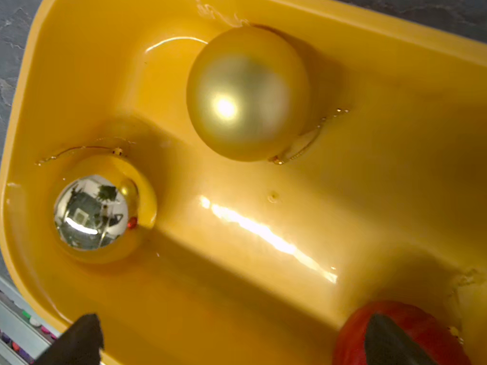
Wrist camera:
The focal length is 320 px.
A list of the two items meant to run from right to left was accidentally written left to right. Which item heads that mistaken list, the matte gold ornament at x=249, y=93 or the ribbed red ornament at x=353, y=363?
a: the matte gold ornament b: the ribbed red ornament
a
Should a hand pushing the shiny gold ornament at x=97, y=211 toward the gripper rest on its right side, camera's view?
a: yes b: no
b
Which way, right or left, should you tell someone standing behind the camera and facing the same way to turn so the shiny gold ornament at x=97, y=211 is straight ahead?
a: right b: left
b
Suppose the frame gets spun around a half turn. Would the matte gold ornament at x=249, y=93 then be to the right or left of the ribbed red ornament at x=353, y=363?
a: left b: right
b
Turn the image a quarter turn anticlockwise: which of the matte gold ornament at x=249, y=93 or the shiny gold ornament at x=97, y=211 is then nearer the right-hand edge?
a: the shiny gold ornament b: the matte gold ornament
a
